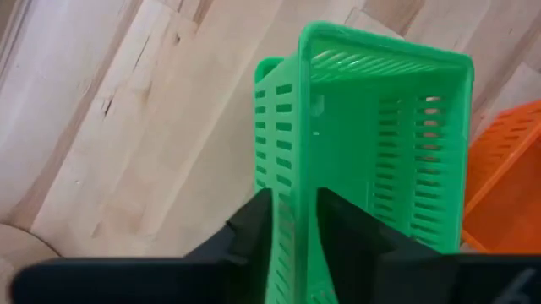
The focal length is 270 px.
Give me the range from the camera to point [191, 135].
Its depth is about 8.2 inches.

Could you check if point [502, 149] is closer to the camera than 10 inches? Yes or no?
Yes

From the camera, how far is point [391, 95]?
The camera is 6.7 inches from point [391, 95].

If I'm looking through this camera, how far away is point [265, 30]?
7.8 inches from the camera.

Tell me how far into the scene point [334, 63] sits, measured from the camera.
It's 5.2 inches away.

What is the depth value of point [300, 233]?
Somewhere near 3.8 inches.

